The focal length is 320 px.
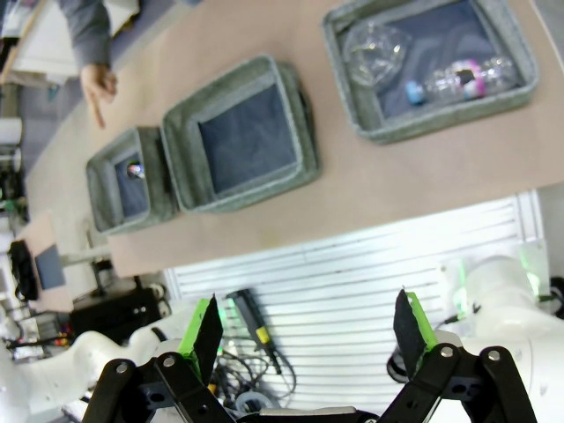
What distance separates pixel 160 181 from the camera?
70.2cm

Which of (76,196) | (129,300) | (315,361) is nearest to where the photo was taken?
(315,361)

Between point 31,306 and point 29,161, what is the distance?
2.907 metres

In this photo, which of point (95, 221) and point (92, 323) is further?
point (92, 323)

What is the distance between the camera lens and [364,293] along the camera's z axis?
689 mm

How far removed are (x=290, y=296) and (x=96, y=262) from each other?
2.299 metres

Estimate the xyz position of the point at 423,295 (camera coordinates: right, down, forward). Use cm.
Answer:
(30.0, 15.9, 62.0)

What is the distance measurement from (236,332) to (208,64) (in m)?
0.700

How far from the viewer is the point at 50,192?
10.746ft

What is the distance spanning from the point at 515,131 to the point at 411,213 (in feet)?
0.706

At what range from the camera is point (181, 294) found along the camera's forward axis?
39.31 inches

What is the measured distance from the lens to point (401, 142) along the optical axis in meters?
0.475

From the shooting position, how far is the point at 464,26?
1.247 feet

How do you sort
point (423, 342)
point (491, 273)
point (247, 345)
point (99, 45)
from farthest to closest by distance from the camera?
point (247, 345) → point (99, 45) → point (491, 273) → point (423, 342)

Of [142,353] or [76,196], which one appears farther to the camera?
[76,196]

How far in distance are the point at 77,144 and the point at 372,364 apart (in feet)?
10.671

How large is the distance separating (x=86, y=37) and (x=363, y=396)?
3.566 ft

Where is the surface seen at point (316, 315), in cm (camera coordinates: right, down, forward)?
(8.9, 23.3, 75.7)

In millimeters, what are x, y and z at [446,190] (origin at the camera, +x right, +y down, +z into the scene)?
(255, -44, 450)

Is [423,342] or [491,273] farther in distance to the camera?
[491,273]

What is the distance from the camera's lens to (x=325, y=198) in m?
0.554

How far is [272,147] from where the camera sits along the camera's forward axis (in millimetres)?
588

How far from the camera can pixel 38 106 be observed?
3455mm
